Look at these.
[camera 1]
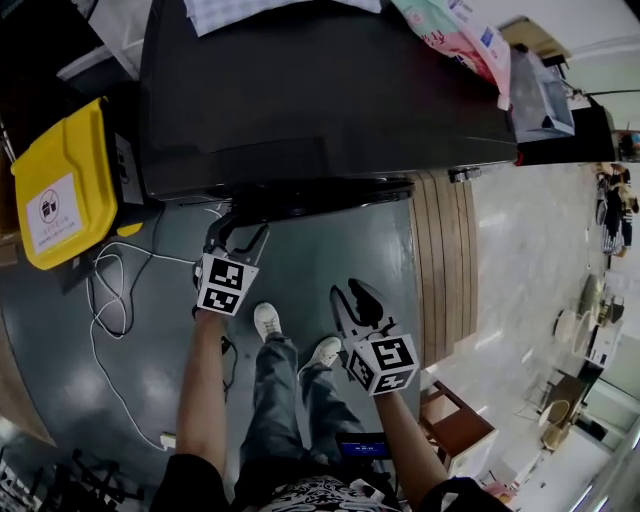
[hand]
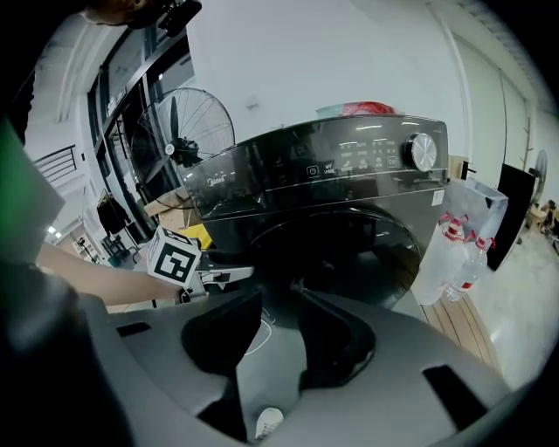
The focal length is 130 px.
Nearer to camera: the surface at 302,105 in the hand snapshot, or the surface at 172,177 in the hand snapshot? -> the surface at 302,105 in the hand snapshot
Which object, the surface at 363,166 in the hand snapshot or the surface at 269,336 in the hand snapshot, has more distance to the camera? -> the surface at 269,336 in the hand snapshot
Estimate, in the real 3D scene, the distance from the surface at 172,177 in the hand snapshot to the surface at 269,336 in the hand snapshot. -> about 72.2 inches
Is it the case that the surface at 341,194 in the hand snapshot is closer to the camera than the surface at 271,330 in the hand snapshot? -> yep
